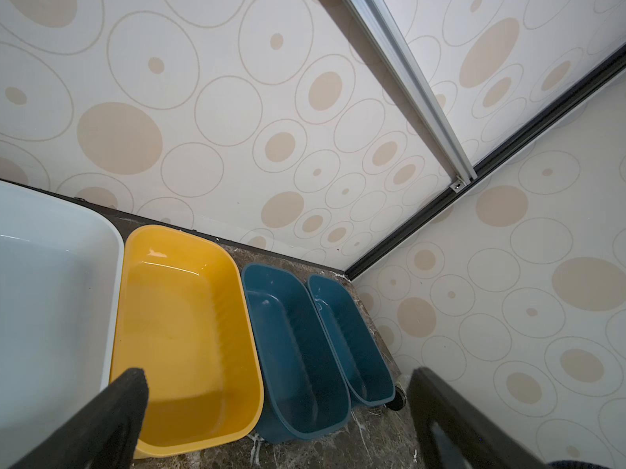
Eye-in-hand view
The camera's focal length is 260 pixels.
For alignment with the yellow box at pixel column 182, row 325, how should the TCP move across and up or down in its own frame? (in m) Move the gripper 0.13 meters to the left and 0.18 meters down.
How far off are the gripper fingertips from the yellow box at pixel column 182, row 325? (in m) roughly 0.30 meters
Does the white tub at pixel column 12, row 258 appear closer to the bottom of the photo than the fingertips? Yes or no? No.
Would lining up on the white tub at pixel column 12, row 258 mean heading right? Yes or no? No.
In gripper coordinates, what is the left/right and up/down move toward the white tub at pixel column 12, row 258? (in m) The alignment correction needed for the white tub at pixel column 12, row 258 in the gripper's own frame is 0.28 meters to the left and 0.06 meters down.
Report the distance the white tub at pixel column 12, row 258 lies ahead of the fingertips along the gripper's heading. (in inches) 7 inches or so.
